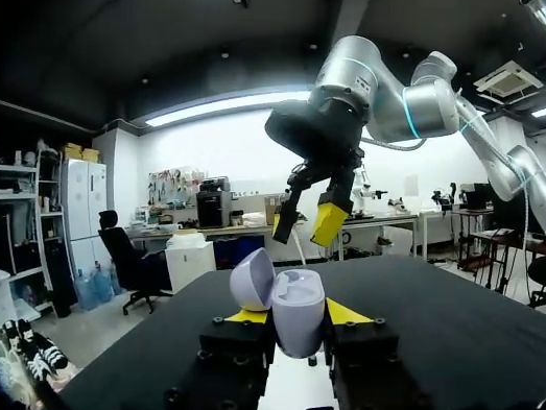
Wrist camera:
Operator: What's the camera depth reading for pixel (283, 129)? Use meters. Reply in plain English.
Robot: Roughly 0.24 m from the viewpoint.
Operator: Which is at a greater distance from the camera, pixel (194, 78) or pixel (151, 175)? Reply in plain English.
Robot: That would be pixel (151, 175).
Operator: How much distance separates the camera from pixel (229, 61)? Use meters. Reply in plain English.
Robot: Its depth is about 2.72 m.
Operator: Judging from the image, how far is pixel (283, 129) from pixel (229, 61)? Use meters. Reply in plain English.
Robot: Around 3.28 m, point to point.
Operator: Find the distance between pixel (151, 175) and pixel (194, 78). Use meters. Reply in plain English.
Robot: About 1.75 m apart.
